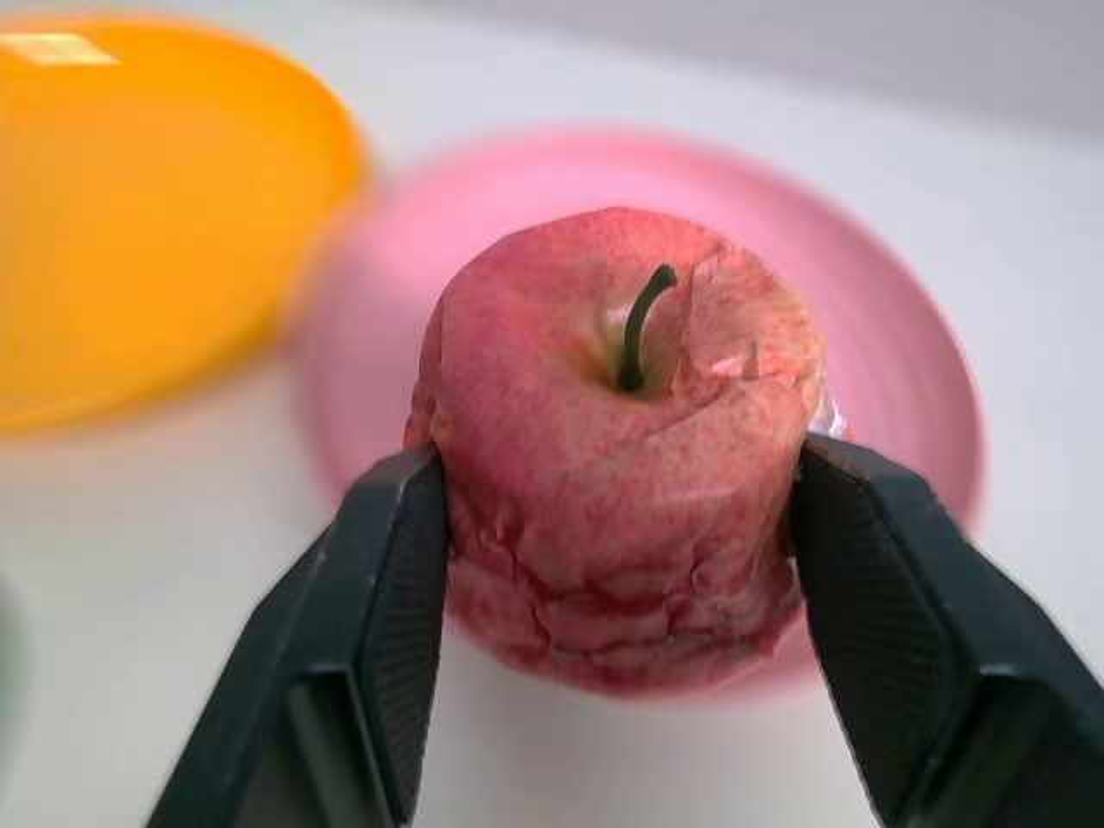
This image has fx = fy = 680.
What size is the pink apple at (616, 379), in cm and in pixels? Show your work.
Actual size ≈ 7.2 cm
Edges: (586, 689), (634, 209)
Size in the image = √((634 - 586)² + (689 - 209)²) = 482 px
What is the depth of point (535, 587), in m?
0.086
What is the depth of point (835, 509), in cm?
7.9
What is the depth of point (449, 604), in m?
0.098
